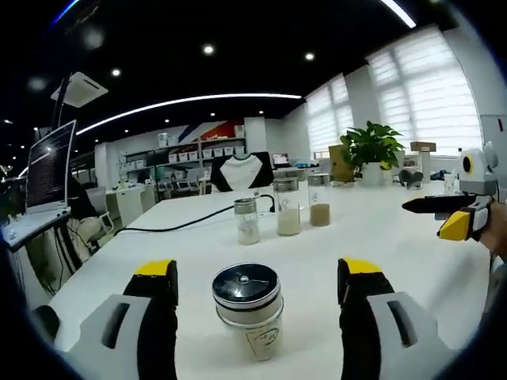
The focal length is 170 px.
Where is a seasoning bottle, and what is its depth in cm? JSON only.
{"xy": [286, 186], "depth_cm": 33.3}
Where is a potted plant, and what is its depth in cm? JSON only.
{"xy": [372, 146], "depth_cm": 71.1}
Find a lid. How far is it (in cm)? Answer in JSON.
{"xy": [247, 285], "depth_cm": 8.8}
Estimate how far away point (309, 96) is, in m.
3.731
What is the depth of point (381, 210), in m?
0.399
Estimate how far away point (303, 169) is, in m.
3.105
